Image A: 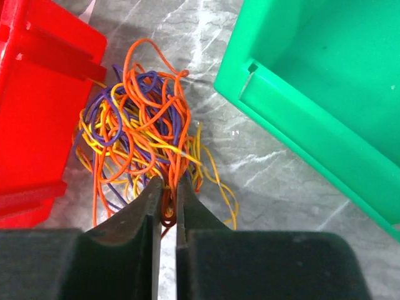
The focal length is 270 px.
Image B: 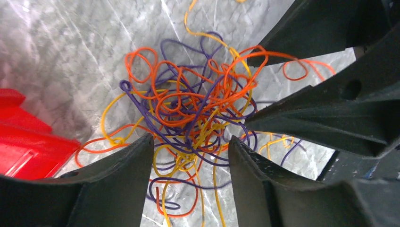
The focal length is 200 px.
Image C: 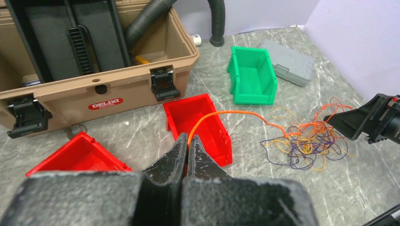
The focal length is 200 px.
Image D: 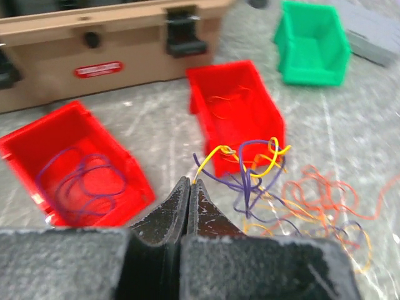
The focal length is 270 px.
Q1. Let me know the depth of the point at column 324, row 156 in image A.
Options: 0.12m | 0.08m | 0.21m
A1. 0.12m

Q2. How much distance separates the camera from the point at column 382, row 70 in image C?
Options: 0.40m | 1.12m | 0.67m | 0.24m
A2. 0.67m

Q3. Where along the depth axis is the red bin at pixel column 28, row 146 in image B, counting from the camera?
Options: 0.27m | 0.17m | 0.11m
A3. 0.11m

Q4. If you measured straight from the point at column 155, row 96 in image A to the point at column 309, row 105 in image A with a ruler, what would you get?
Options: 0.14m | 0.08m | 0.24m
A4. 0.08m

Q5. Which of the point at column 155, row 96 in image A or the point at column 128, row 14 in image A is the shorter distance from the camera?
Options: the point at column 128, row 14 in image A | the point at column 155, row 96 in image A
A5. the point at column 155, row 96 in image A

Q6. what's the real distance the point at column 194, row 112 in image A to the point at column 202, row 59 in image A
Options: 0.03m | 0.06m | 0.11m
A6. 0.03m

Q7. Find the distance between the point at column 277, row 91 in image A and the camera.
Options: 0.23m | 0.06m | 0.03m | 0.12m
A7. 0.12m

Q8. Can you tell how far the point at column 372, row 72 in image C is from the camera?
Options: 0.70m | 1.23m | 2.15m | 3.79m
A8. 0.70m

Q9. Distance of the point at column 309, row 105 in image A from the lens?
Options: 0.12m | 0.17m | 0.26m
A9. 0.12m

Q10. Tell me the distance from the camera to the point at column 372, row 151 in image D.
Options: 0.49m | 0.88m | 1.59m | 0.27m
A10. 0.49m

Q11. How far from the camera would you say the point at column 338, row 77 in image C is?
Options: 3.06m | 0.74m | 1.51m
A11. 0.74m

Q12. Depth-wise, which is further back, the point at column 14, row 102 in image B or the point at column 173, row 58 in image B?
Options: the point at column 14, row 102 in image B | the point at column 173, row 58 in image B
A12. the point at column 173, row 58 in image B

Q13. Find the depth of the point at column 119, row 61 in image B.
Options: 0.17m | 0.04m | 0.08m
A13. 0.17m

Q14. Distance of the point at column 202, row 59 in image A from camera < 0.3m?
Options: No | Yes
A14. Yes

